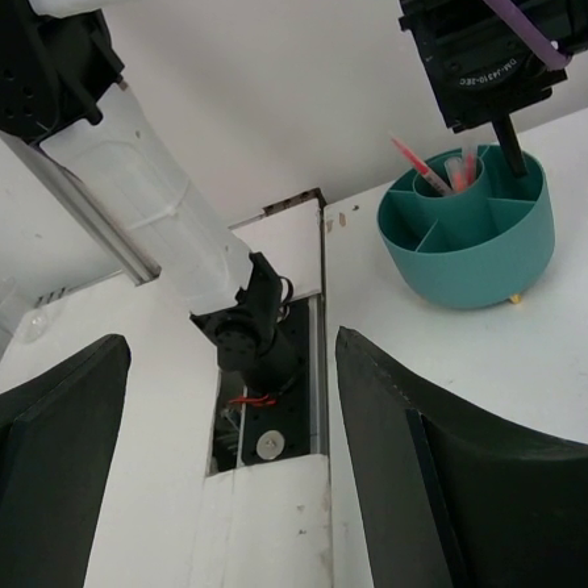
If the hand keeps moving straight where it points, how far until the fingertips are level with the teal cup at column 476, row 271, in millimeters? Tell me briefly.
It's 201mm.
For the teal cup at column 476, row 271, what's the left/right correction for the gripper, in millimeters? Tell me briefly.
197mm to the right, approximately.
